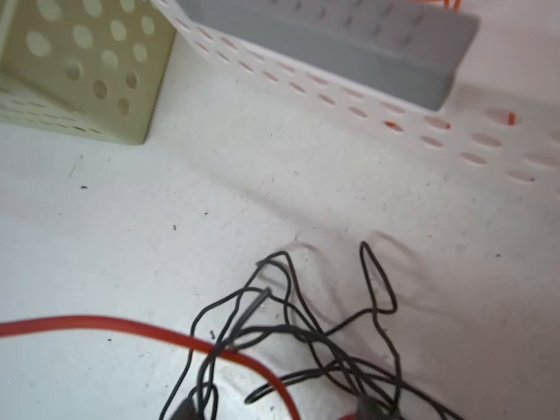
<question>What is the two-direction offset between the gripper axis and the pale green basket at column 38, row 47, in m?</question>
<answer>Left: 0.092 metres and up: 0.097 metres.</answer>
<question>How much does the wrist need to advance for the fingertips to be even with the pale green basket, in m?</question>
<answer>Roughly 0.082 metres.</answer>
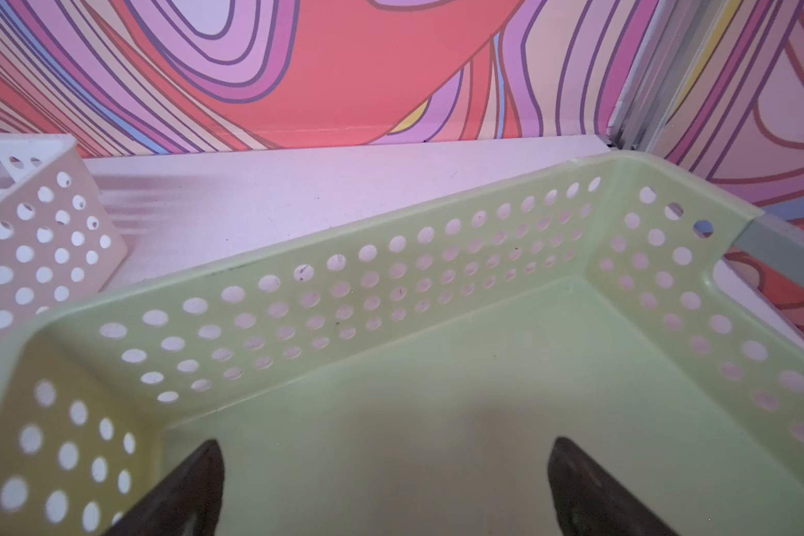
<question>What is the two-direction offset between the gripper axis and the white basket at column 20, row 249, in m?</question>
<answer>Left: 0.189 metres and up: 0.010 metres.</answer>
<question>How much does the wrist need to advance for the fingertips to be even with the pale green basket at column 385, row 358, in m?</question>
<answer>Roughly 0.092 metres.</answer>
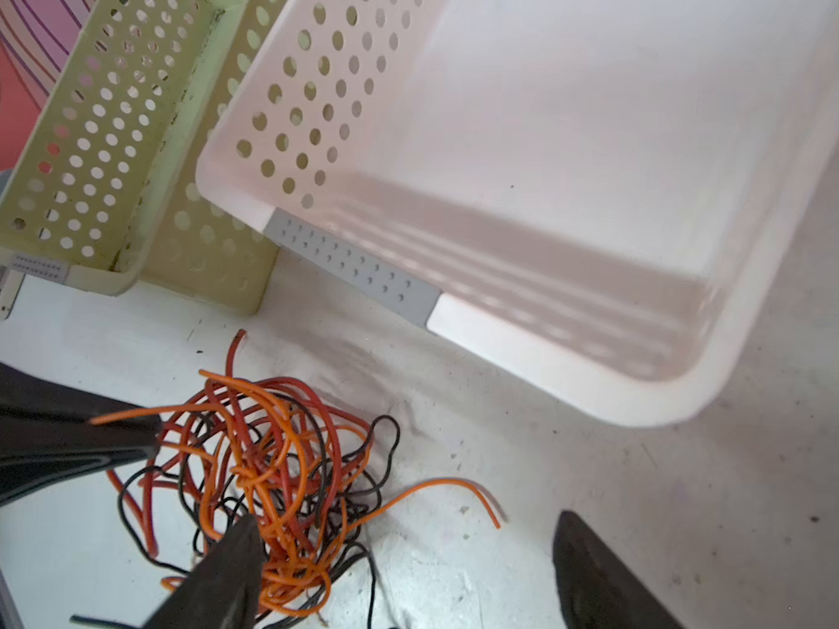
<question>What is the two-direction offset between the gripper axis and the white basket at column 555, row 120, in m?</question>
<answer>Right: 0.080 metres and up: 0.071 metres.</answer>
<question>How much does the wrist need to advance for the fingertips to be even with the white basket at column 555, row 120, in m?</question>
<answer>Roughly 0.158 metres.</answer>
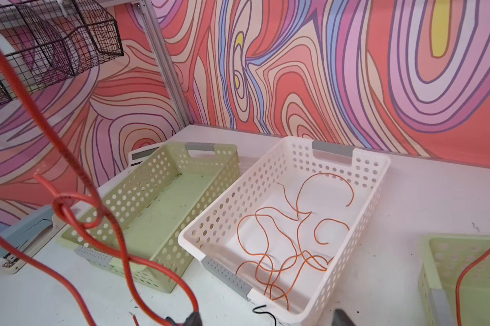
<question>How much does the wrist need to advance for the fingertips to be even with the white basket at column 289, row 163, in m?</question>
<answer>Roughly 0.430 metres.</answer>
